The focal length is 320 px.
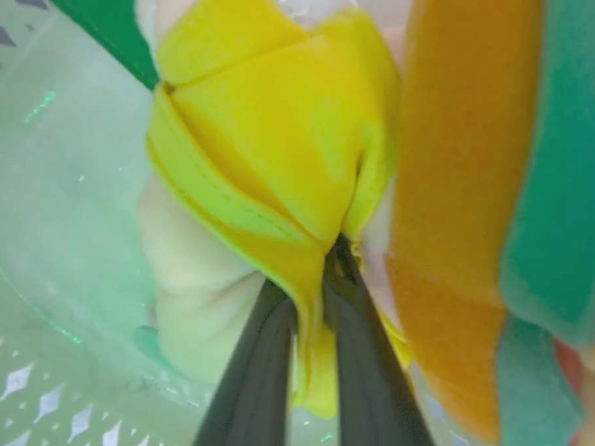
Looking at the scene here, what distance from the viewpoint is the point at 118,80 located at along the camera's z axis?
0.117 metres

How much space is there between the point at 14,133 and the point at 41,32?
0.113 ft

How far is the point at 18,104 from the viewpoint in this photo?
0.354 ft

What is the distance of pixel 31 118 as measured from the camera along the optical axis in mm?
112

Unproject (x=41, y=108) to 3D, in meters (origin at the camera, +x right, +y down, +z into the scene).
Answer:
(-0.088, -0.039, 0.112)

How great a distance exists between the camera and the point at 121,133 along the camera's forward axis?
12.4 centimetres

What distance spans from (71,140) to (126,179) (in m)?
0.022

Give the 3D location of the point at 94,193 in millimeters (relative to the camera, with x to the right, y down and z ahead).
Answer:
(-79, -12, 129)

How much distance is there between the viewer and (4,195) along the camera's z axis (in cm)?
11.1

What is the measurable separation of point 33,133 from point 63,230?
0.036 meters

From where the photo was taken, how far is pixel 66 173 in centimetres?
12.3

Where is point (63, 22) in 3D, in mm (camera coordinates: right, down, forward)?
(-75, -64, 103)

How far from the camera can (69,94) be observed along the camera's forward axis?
0.114 meters

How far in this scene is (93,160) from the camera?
125mm

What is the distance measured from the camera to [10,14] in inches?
3.65

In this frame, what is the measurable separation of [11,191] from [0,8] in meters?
0.057

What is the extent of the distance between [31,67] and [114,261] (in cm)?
7.4

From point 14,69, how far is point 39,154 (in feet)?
0.093
